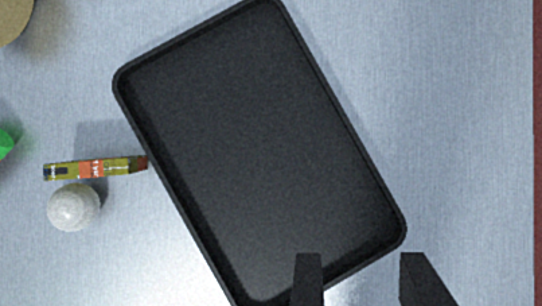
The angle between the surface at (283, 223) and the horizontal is 0°.
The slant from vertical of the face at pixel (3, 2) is 0°.
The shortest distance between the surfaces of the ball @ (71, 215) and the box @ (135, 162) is 0.006 m.
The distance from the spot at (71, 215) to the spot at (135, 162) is 0.070 m.
